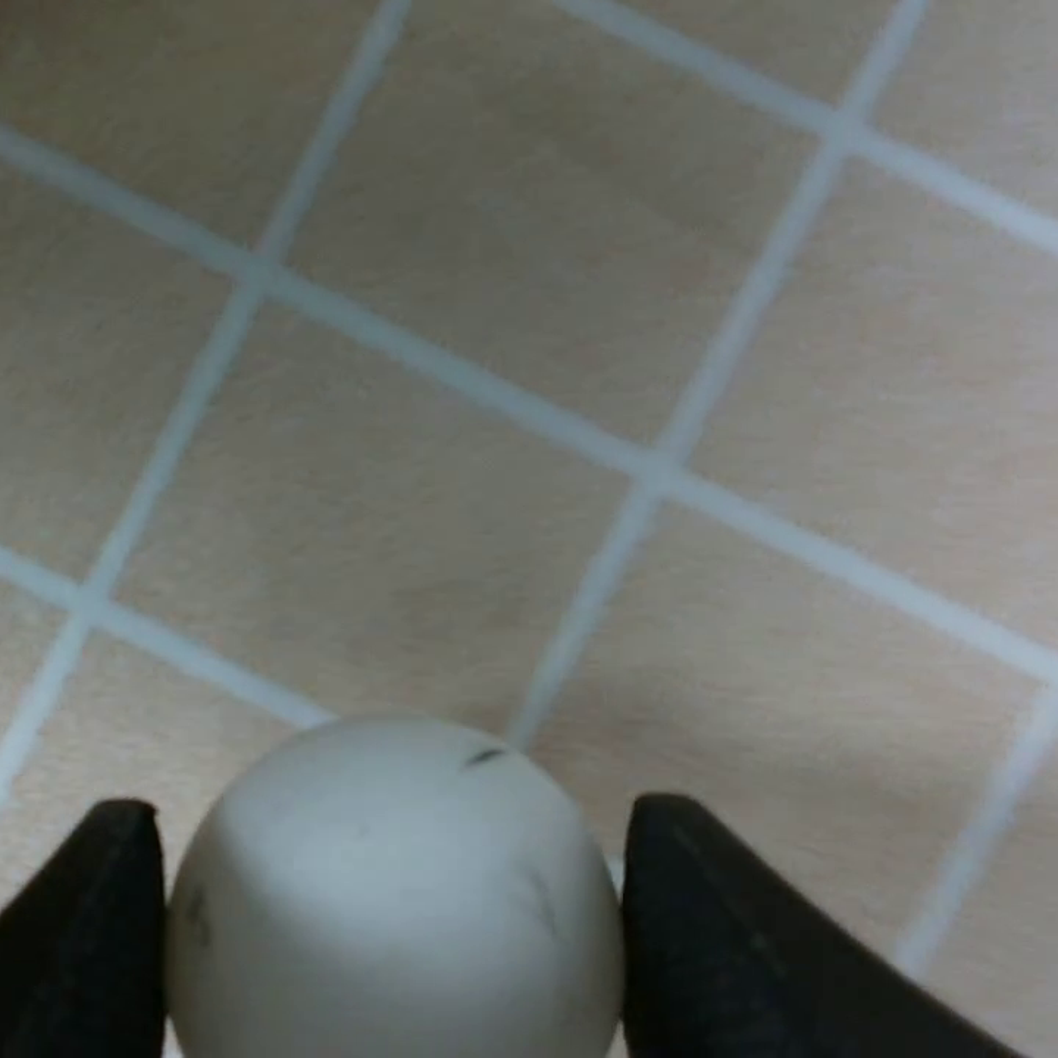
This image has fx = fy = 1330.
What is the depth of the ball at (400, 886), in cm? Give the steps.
Actual size ≈ 3.5 cm
Edge pixels: (175, 886), (612, 886)
Size in pixels = 612 − 175 = 437 px
Distance = focal length × actual size ÷ size in pixels = 1330 × 3.5 ÷ 437 = 10.7 cm
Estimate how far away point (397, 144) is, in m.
0.143
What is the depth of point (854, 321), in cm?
14.2
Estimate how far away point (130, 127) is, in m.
0.144
